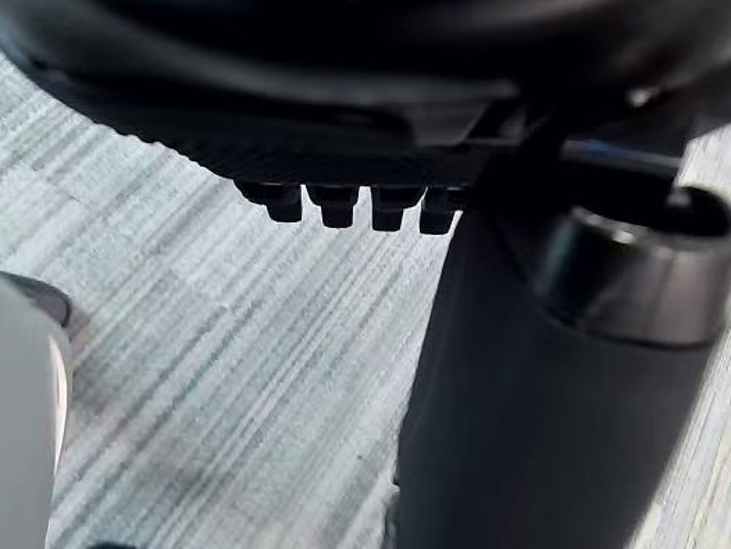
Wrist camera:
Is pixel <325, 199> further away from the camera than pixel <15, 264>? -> No.
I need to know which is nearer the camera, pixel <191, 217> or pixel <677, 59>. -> Closer: pixel <677, 59>
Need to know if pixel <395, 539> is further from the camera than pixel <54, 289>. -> No.
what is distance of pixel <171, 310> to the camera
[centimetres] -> Pixel <171, 310> sits about 48.4cm away.
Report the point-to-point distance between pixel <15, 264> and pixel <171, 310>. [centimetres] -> Straight line: 16.1cm.
